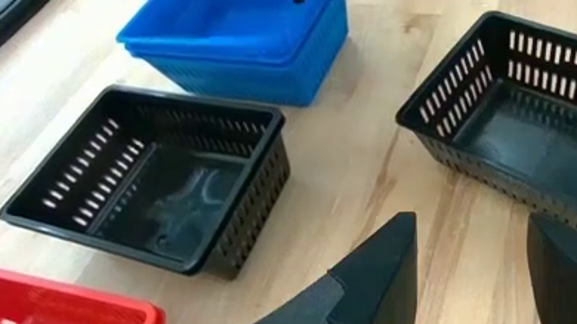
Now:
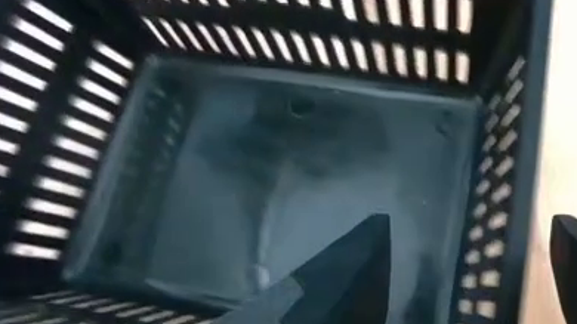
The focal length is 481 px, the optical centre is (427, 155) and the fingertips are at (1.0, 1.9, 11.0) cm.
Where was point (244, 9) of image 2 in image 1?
[565, 67]
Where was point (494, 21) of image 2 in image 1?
out of view
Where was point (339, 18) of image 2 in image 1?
out of view
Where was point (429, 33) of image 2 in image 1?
out of view
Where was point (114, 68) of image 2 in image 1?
[486, 79]
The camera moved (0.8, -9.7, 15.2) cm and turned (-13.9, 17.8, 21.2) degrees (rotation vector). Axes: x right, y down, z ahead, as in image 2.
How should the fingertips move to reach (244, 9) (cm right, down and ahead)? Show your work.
In image 1: (565, 67)
Lens distortion: small
Without the rotation = (565, 67) rotated by (13.9, -17.8, -21.2) degrees = (354, -75)
Disparity in x = 354 - 244 = 110 px
Pixels from centre = 354 - 427 = -73 px
Depth = (focal length * move right - pixels from centre * move ahead) / disparity = (481 * 0.8 - (-73) * 15.2) / 110 = (384.8 - (-1109.6)) / 110 = 1494.4 / 110 = 13.6 cm
Right of the camera = (x - centre x) * depth / focal length = (244 - 427) * 13.6 / 481 = -5.2 cm
Down from the camera = (y - centre y) * depth / focal length = (9 - 155) * 13.6 / 481 = -4.1 cm
From the fingertips = (right, down, depth) - fingertips = (-5.2, -4.1, 13.6) - (1.0, 1.9, 11.0) = (-6.2, -6.0, 2.6) cm
Would the fingertips close on that exact spot? no
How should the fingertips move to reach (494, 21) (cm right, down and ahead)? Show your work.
In image 1: out of view, so can't triangulate
Estimated depth: about 13.1 cm
Right of the camera = (x - centre x) * depth / focal length = (494 - 427) * 13.1 / 481 = 1.8 cm
Down from the camera = (y - centre y) * depth / focal length = (21 - 155) * 13.1 / 481 = -3.6 cm
From the fingertips = (right, down, depth) - fingertips = (1.8, -3.6, 13.1) - (1.0, 1.9, 11.0) = (0.8, -5.5, 2.1) cm
Would the fingertips close on that exact spot? no
